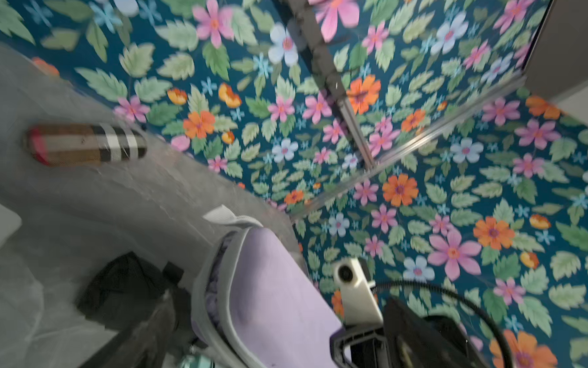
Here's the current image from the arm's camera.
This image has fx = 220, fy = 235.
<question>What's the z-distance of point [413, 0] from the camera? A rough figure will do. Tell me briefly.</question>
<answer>Point [413, 0] appears at a camera distance of 47 centimetres.</answer>
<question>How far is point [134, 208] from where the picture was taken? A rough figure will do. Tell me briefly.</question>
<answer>The camera sees point [134, 208] at a depth of 35 centimetres.</answer>
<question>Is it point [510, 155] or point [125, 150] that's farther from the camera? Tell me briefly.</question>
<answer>For point [510, 155] versus point [125, 150], the deeper object is point [510, 155].</answer>
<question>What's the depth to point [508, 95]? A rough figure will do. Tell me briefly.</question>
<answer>The distance between the lens and point [508, 95] is 80 centimetres.</answer>
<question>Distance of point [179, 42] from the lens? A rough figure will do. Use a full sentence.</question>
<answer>From where the picture was taken, point [179, 42] is about 39 centimetres away.</answer>
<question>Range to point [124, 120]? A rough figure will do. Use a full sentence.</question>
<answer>The estimated depth of point [124, 120] from the camera is 43 centimetres.</answer>
